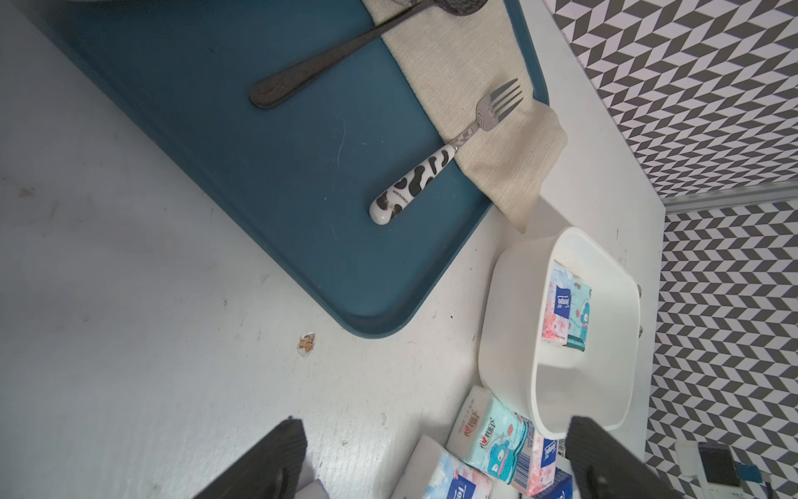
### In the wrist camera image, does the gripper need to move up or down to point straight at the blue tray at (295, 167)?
Up.

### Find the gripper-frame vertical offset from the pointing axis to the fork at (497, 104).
Up 0.093 metres.

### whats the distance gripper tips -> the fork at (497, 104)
Roughly 0.245 metres.

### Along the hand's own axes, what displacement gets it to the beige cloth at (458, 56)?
Right 0.033 metres, up 0.125 metres, forward 0.204 metres.

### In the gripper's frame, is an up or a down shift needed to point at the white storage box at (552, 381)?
Down.

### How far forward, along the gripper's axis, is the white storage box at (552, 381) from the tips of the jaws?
Roughly 0.191 metres.

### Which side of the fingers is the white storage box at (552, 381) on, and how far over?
Right 0.171 metres.

